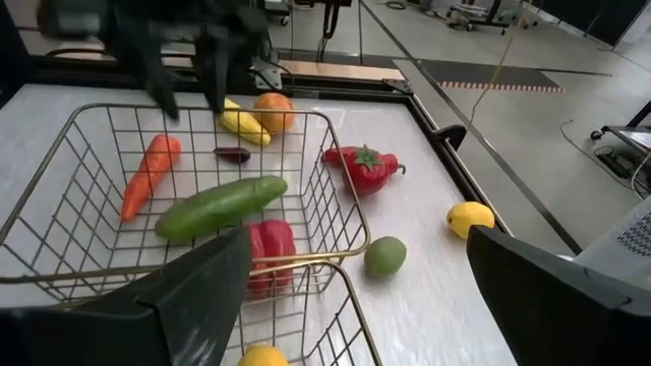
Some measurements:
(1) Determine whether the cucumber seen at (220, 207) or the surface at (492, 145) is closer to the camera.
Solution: The cucumber seen at (220, 207).
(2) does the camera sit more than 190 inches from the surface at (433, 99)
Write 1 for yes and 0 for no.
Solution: 0
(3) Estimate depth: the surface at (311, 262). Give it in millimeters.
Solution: About 269 millimeters.
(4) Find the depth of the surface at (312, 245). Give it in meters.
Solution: About 0.424 meters.
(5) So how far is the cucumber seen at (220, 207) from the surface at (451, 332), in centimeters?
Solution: About 29.9 centimeters.
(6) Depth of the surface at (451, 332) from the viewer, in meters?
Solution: About 0.370 meters.
